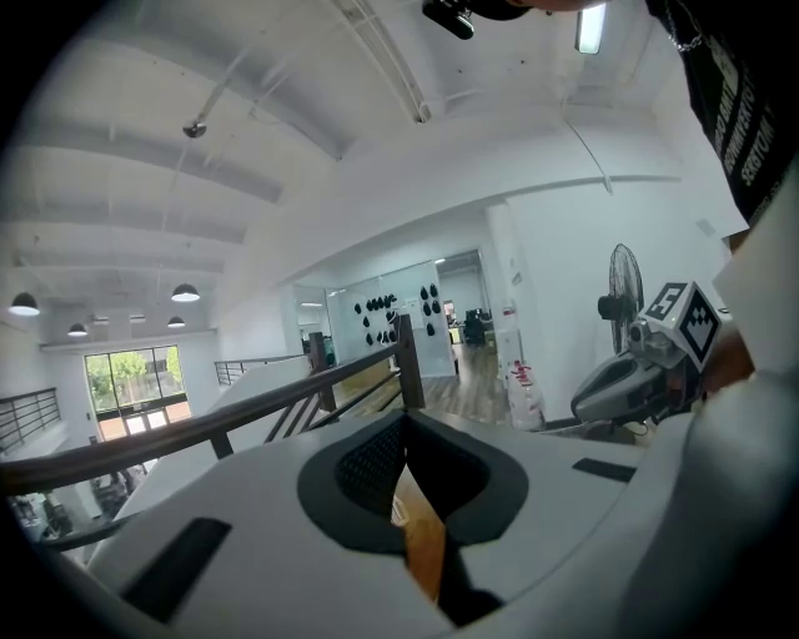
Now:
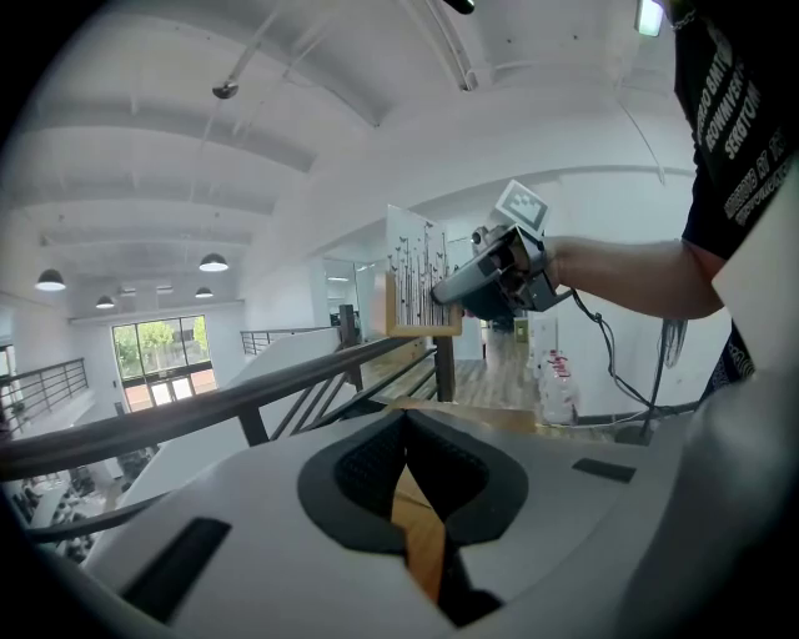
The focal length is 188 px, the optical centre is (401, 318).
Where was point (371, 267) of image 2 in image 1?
[341, 292]
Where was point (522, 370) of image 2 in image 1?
[493, 381]
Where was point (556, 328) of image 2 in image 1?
[519, 340]
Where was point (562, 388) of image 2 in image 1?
[527, 397]
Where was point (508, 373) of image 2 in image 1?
[479, 387]
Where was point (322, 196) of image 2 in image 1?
[290, 227]
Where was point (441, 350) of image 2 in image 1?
[406, 371]
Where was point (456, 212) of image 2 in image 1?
[420, 237]
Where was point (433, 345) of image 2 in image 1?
[397, 367]
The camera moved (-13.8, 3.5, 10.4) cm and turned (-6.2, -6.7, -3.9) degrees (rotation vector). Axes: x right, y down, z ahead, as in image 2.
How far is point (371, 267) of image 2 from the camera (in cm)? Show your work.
Same point in image 1: (341, 292)
Lens distortion: small
With the camera's turn undone = (341, 292) rotated by (6.2, 6.7, 3.9) degrees = (366, 269)
Parallax in x = 366 − 371 = -5 px, too small to triangulate
Estimated depth ≈ 443.9 cm
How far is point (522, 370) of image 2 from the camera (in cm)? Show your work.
Same point in image 1: (493, 381)
Lens distortion: too large to triangulate
Estimated depth ≈ 258.4 cm
